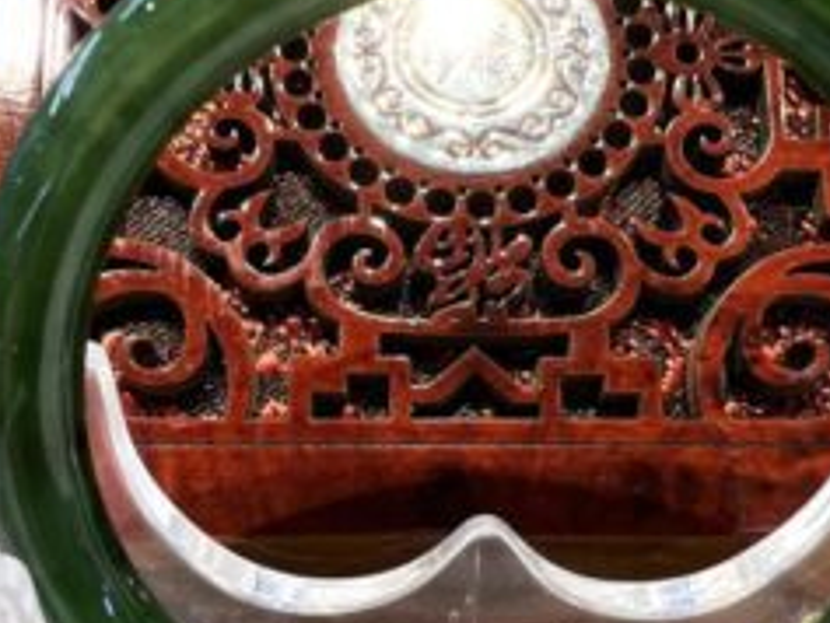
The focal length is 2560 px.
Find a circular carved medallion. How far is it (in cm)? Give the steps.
Pixel: (478, 71)
Edge pixels: (341, 78), (611, 61)
Span in the image = √((611 - 341)² + (78 - 61)²) = 271 px
Real span ≈ 2.5 cm
Depth = focal length · real span / span in the image = 2560 · 2.5 / 271 = 23.6 cm
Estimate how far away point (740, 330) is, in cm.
23.8
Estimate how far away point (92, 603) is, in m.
0.190
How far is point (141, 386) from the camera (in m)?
0.233
